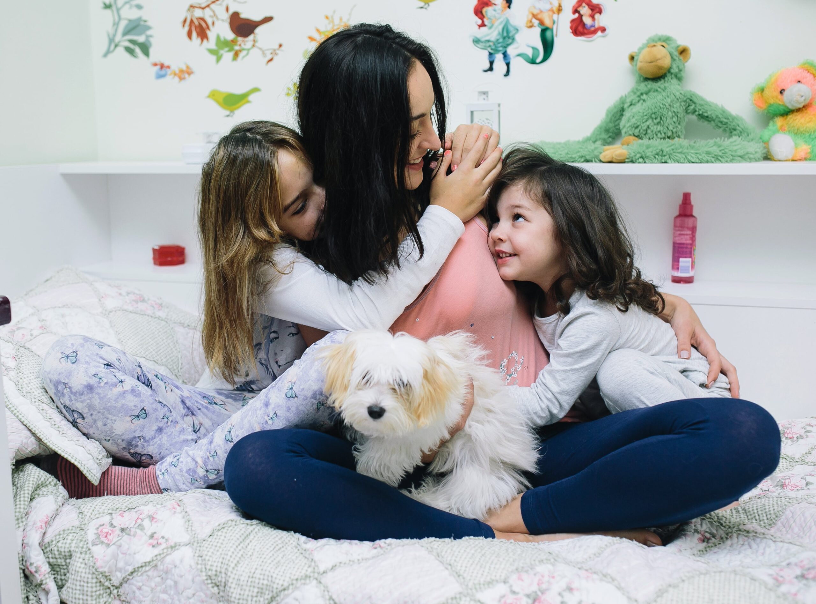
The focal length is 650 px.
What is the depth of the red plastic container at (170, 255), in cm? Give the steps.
Edges: (152, 255), (185, 254)
Real size ≈ 10.0 cm
Apparent size = √((185 - 152)² + (255 - 254)²) = 33 px
Depth = focal length · real size / apparent size = 650 · 10.0 / 33 = 197.0 cm
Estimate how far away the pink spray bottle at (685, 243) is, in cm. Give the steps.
Edges: (687, 191), (683, 283)
Real size ≈ 22.3 cm
Apparent size = √((687 - 683)² + (283 - 191)²) = 92 px
Depth = focal length · real size / apparent size = 650 · 22.3 / 92 = 157.6 cm
